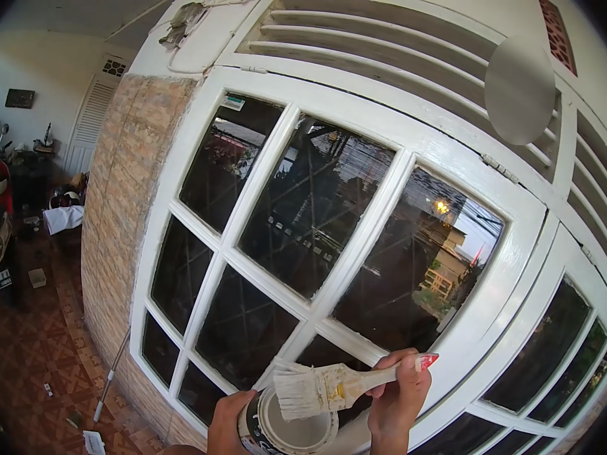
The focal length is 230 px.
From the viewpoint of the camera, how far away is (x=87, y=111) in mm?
1930

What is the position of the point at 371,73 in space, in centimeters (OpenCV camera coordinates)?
(16.3, -36.0, 44.5)

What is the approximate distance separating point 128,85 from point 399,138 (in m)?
1.187

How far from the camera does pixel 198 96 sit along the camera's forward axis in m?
0.559

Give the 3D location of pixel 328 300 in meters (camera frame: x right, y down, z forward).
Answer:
(0.047, 0.134, 0.415)

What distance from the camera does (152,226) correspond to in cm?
62.2

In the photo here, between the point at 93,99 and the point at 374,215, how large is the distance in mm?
3767

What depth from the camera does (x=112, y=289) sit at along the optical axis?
0.792m

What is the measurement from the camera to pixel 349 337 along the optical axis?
40.0 cm

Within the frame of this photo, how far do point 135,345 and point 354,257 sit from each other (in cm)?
96.9

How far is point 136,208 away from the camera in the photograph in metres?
0.649

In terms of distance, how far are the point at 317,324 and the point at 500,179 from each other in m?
0.441

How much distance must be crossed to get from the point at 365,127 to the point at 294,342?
438 mm

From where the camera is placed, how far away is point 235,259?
19.34 inches

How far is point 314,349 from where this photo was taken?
3.528 ft

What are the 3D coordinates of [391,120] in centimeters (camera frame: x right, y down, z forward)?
(16.3, -19.5, 37.6)

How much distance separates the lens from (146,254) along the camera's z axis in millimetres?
647
